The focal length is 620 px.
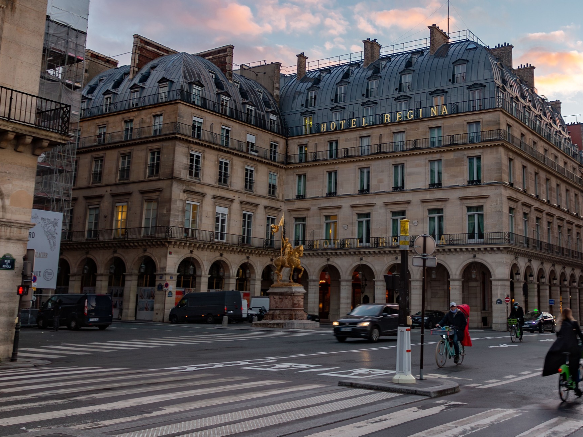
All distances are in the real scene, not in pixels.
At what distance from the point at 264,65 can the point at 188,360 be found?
49.8 metres

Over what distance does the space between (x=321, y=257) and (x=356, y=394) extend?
4319 centimetres

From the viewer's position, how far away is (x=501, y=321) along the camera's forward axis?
43815mm

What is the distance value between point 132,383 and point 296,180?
4532 cm

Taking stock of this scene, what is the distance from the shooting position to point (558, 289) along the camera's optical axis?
176 feet

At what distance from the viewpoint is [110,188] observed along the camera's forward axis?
2083 inches

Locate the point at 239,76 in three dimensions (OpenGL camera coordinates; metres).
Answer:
(-4.86, 13.66, -59.15)

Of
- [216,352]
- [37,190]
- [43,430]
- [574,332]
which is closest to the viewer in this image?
[43,430]

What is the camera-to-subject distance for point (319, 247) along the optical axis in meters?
54.0

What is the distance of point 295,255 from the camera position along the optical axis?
121ft

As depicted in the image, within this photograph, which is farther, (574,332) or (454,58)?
(454,58)

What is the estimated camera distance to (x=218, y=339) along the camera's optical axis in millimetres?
26505

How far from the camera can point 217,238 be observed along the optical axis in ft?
167

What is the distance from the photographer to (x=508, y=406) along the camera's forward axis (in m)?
9.96

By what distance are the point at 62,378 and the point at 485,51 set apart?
45.0 m

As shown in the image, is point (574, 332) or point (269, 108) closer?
point (574, 332)

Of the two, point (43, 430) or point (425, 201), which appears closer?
point (43, 430)

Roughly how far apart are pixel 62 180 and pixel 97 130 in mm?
9760

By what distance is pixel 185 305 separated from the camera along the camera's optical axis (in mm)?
45010

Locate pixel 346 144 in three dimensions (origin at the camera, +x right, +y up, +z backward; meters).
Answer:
(4.92, 6.59, -54.56)

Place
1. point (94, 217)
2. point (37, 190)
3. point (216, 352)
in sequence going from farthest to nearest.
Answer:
point (94, 217) → point (37, 190) → point (216, 352)

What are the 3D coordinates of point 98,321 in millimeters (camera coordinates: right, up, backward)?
(-9667, -5166, -33162)

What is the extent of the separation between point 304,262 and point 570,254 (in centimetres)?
2496
